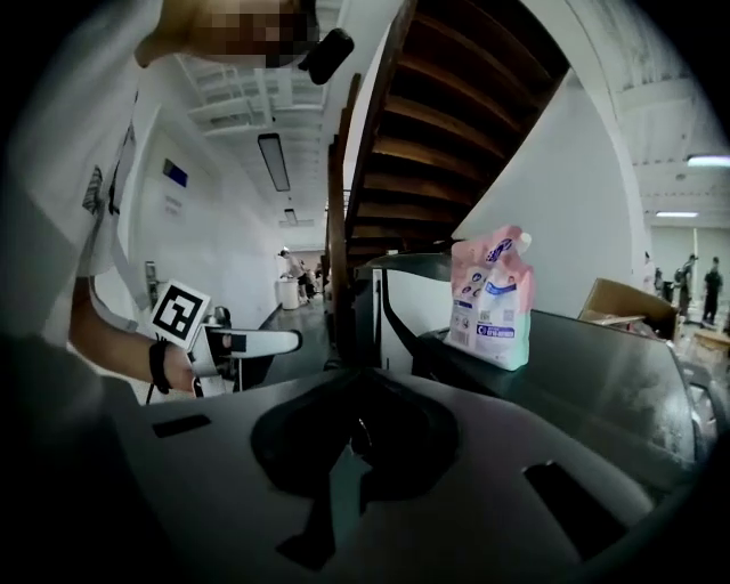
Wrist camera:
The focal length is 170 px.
From the camera's point of view, is pixel (477, 218) more than 0.7 meters away? True or false? true
Please determine how far apart pixel (259, 250) and pixel (230, 350) are. Report lengths in metres. A rough figure will do. Reply in plain English. Close to 3.3 meters.
What depth would a depth sensor at the camera report for pixel (378, 225), in metres? A rough figure will do. Reply in plain English. 1.7 meters, roughly.
Please estimate how far pixel (274, 197) lies from pixel (477, 218). Report lengths in metres. A rough figure will do. Reply in plain English. approx 3.5 meters
